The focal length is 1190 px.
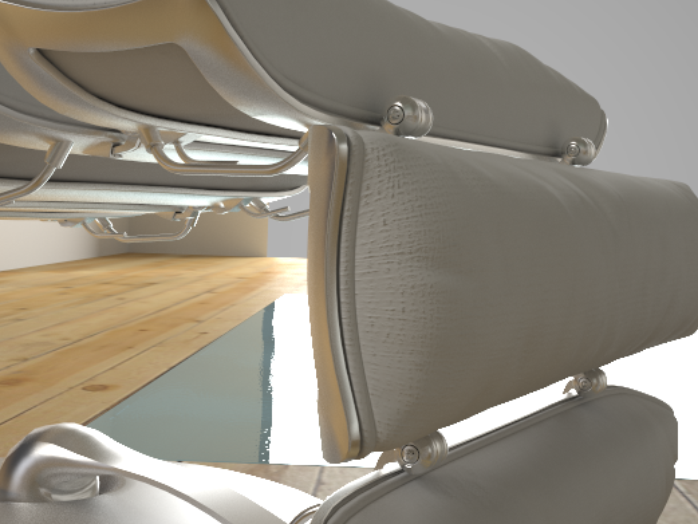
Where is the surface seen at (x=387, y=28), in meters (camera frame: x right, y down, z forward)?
(0.02, -0.12, 0.60)

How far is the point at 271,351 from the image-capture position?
222 cm

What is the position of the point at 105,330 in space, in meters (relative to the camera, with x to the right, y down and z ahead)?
(-0.51, 0.14, 2.50)

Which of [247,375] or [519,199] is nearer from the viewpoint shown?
[519,199]

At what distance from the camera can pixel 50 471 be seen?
2.71 feet

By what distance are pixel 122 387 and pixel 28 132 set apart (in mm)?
1180

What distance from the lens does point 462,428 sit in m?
1.49

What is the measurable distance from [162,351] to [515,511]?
162 cm

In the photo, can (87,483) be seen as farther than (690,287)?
Yes

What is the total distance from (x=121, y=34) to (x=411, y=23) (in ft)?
0.69

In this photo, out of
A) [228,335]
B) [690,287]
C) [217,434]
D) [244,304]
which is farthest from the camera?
[244,304]

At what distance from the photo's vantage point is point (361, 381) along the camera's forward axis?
43cm

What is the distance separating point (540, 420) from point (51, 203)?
37 centimetres

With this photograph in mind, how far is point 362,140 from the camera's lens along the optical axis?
435 mm

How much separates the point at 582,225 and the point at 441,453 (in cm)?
13

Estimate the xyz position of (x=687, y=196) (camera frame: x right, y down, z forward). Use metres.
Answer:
(0.24, -0.05, 0.84)

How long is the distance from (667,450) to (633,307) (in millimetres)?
247

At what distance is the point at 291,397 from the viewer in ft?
5.57

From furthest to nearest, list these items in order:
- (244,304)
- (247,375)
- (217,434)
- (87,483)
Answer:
(244,304) → (247,375) → (217,434) → (87,483)

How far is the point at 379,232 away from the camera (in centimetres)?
43

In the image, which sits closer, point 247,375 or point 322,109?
point 322,109

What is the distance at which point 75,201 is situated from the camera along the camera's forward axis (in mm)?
856

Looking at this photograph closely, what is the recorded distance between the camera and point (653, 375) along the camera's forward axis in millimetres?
2036
